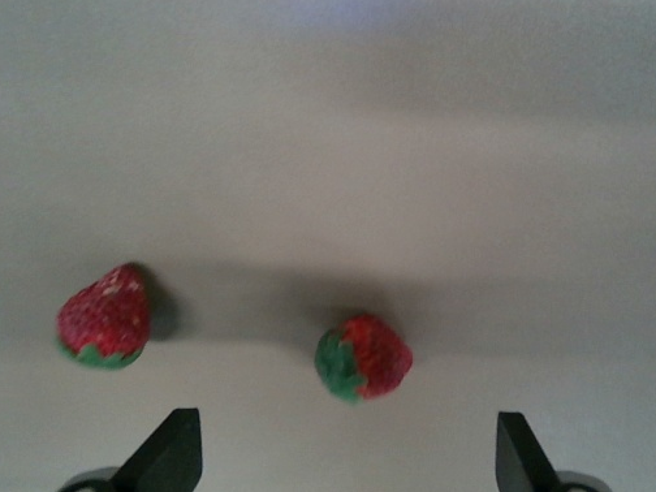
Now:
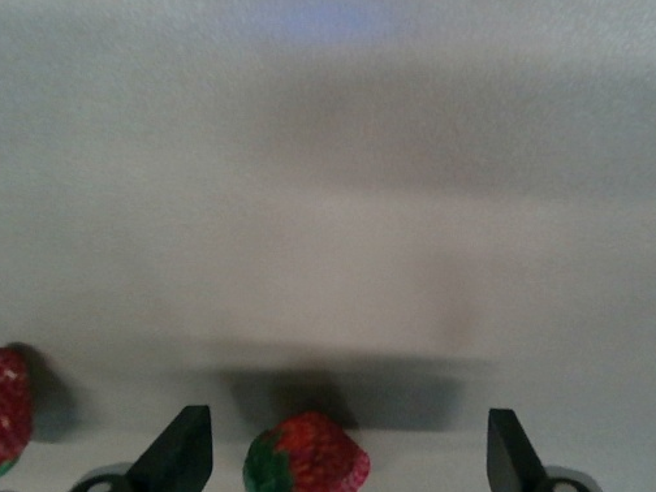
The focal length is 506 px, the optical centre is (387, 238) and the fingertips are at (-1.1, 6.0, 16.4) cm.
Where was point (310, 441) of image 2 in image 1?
[368, 335]
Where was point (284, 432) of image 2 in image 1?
[347, 329]
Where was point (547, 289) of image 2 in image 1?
[559, 214]
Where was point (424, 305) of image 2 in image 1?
[457, 227]
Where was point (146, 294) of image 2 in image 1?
[235, 221]
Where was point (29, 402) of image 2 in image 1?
[147, 307]
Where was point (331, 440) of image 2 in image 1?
[383, 335]
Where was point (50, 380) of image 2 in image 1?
[160, 291]
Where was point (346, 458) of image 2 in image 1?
[396, 350]
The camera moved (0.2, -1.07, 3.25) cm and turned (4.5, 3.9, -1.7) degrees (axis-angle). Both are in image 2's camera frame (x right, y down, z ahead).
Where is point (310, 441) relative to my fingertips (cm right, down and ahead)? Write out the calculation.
In image 1: (368, 335)
Lens distortion: small
Corrected for the turn = (368, 335) rotated by (-4.5, -3.9, 1.7) degrees = (329, 376)
Disparity in y = 376 − 441 = -65 px
Pixels from centre = 376 − 238 = 138 px
Depth = (focal length × move down − pixels from centre × move ahead) / disparity = (506 × (-1.07) − 138 × 3.25) / (-65) = (-541.42 − 448.5) / (-65) = -989.92 / (-65) = 15.2 cm
Right of the camera = (x − centre x) × depth / focal length = (310 − 387) × 15.2 / 506 = -2.3 cm
Down from the camera = (y − centre y) × depth / focal length = (441 − 238) × 15.2 / 506 = 6.1 cm
From the fingertips = (right, down, depth) − fingertips = (-2.3, 6.1, 15.2) − (-1.1, 6.0, 16.4) = (-1.2, 0.1, -1.2) cm
Would closing now pinch that exact spot? yes
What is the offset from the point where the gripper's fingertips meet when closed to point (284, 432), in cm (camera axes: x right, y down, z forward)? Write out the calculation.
In image 1: (347, 329)
Lens distortion: small
Corrected for the turn = (347, 329) rotated by (-4.5, -3.9, 1.7) degrees = (308, 370)
Disparity in y = 370 − 432 = -62 px
Pixels from centre = 370 − 238 = 132 px
Depth = (focal length × move down − pixels from centre × move ahead) / disparity = (506 × (-1.07) − 132 × 3.25) / (-62) = (-541.42 − 429) / (-62) = -970.42 / (-62) = 15.7 cm
Right of the camera = (x − centre x) × depth / focal length = (284 − 387) × 15.7 / 506 = -3.2 cm
Down from the camera = (y − centre y) × depth / focal length = (432 − 238) × 15.7 / 506 = 6.0 cm
From the fingertips = (right, down, depth) − fingertips = (-3.2, 6.0, 15.7) − (-1.1, 6.0, 16.4) = (-2.1, 0.0, -0.7) cm
Would closing now pinch that exact spot? maybe
